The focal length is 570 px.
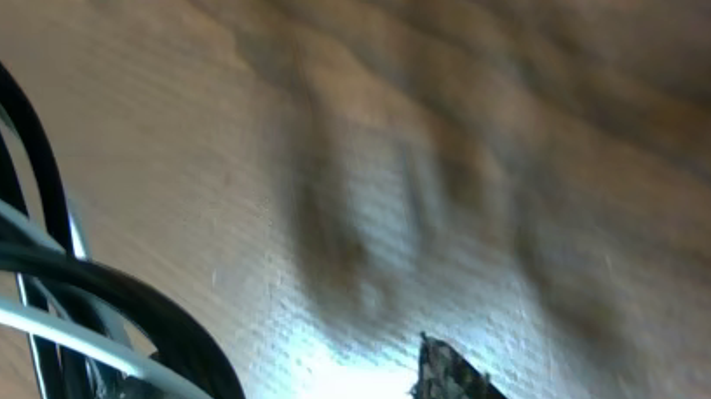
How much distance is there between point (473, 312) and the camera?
0.16 meters

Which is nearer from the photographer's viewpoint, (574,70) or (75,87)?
(574,70)

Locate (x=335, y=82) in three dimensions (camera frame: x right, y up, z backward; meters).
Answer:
(-0.007, 0.036, -0.175)

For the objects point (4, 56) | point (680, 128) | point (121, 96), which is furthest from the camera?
point (4, 56)

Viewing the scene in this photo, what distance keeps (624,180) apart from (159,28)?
0.526ft

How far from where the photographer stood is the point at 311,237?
182mm

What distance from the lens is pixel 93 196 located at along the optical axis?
22.4cm

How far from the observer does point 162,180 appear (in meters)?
0.21

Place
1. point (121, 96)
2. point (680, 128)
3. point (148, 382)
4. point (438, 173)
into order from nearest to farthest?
point (148, 382)
point (680, 128)
point (438, 173)
point (121, 96)

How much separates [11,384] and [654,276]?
0.900 ft

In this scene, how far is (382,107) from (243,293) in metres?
0.08

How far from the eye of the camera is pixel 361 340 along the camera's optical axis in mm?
177

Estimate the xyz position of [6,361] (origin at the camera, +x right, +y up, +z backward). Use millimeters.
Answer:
(-172, -80, -258)

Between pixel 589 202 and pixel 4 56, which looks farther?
pixel 4 56

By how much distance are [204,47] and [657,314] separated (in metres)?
0.16

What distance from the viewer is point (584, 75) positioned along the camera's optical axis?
147mm

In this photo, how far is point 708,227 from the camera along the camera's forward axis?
13.9cm

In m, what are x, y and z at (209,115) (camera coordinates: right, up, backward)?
(-0.052, 0.030, -0.196)

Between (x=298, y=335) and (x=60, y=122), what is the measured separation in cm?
13.9

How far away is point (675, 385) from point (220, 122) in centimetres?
15.1

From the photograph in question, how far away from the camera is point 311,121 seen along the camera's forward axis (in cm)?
17.9

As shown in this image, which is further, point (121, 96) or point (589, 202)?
point (121, 96)

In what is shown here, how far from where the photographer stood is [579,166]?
0.490ft
